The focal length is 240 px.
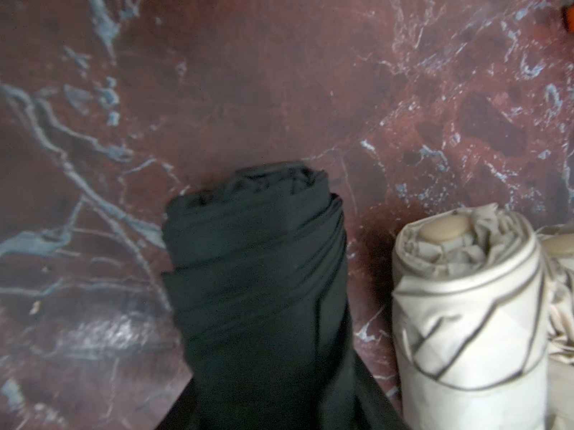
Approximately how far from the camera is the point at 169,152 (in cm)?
9.0

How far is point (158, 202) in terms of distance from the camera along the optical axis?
0.298 ft

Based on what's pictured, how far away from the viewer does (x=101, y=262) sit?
88mm

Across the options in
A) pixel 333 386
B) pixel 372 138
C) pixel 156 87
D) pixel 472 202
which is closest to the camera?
pixel 333 386

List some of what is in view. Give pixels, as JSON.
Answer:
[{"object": "black umbrella", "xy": [257, 278]}]

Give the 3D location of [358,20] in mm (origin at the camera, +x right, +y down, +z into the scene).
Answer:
(31, -79, 105)

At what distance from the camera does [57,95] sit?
79 mm

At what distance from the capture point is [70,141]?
0.08 meters

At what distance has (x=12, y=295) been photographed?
0.265ft

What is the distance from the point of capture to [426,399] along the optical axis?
0.305 feet

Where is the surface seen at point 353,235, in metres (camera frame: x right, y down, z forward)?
(0.031, 0.009, 0.116)

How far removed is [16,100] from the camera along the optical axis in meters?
0.08

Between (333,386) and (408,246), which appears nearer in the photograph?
(333,386)

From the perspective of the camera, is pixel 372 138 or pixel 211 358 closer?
pixel 211 358

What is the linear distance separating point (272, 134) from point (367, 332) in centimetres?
10.3

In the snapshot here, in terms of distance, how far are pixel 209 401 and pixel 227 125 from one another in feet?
0.29

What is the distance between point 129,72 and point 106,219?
0.05 metres

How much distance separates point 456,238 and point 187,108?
0.365 ft
